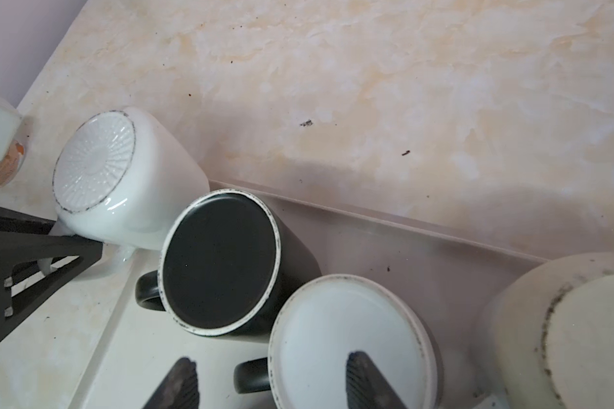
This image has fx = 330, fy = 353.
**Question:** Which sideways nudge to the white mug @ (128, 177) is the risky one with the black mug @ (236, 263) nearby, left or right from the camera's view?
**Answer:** right

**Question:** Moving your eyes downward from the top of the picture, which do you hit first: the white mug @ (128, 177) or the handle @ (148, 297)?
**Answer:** the white mug

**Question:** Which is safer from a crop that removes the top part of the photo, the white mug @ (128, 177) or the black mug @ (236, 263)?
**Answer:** the black mug

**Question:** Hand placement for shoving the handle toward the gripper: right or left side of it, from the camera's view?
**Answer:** left

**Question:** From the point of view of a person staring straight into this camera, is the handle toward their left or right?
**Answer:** right

